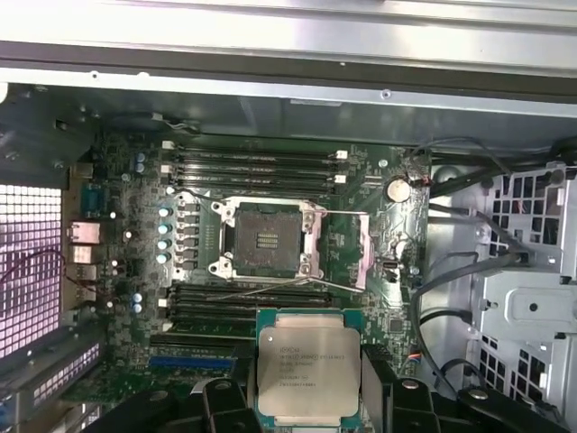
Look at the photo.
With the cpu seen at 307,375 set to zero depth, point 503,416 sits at -52 millimeters.
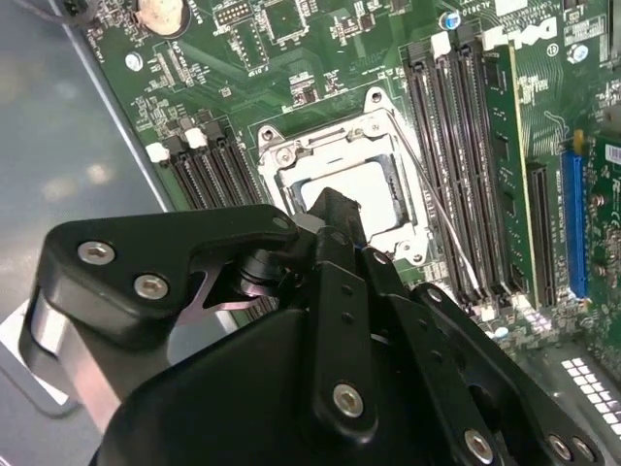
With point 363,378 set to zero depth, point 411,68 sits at 107 millimeters.
